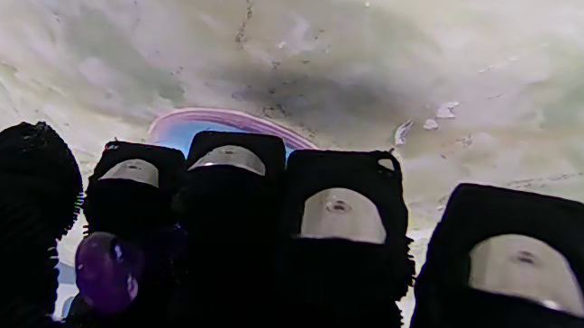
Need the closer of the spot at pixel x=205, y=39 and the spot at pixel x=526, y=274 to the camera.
the spot at pixel x=526, y=274
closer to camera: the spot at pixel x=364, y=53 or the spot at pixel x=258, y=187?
the spot at pixel x=258, y=187
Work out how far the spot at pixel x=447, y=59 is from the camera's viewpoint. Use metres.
0.126 m
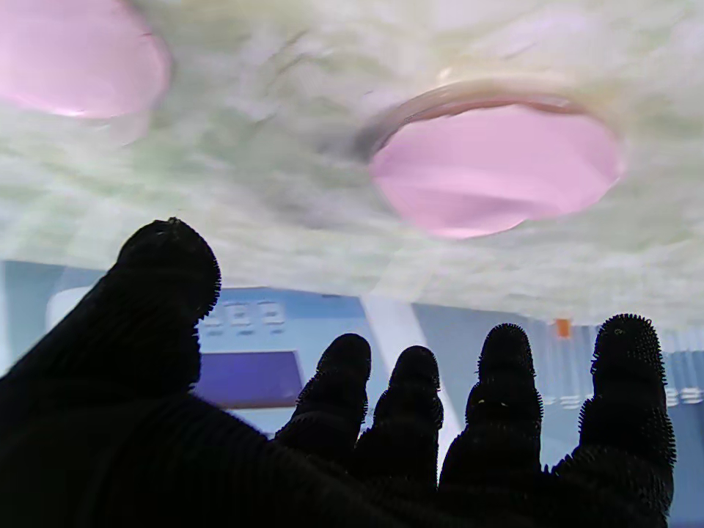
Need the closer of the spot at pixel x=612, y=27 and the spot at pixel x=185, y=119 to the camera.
the spot at pixel x=612, y=27
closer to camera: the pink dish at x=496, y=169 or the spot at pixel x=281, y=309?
the pink dish at x=496, y=169
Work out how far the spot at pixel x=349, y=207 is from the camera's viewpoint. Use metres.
0.199 m
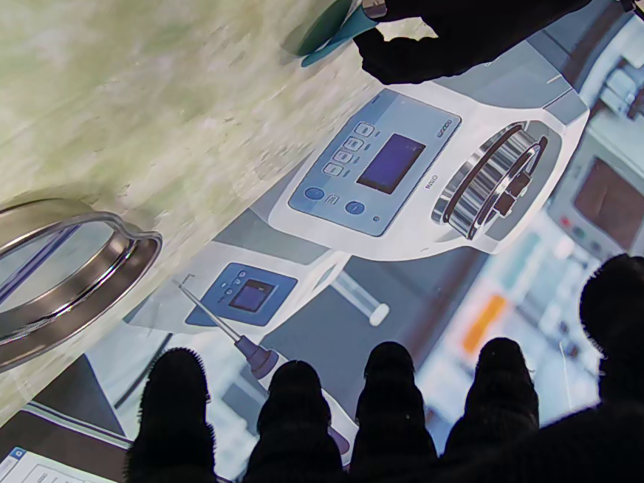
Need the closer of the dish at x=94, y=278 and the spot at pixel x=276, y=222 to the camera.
the dish at x=94, y=278
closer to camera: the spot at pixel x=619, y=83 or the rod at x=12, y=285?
the rod at x=12, y=285
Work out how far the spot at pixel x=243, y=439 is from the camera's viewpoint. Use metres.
0.557 m
